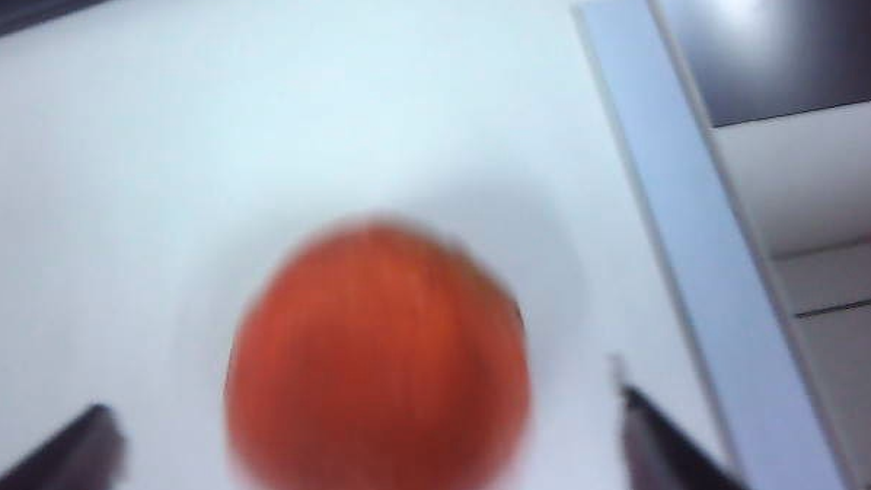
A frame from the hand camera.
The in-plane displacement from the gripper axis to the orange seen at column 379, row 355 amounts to 0.1 cm left and 2.8 cm down.
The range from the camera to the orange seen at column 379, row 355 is 14.2 cm.
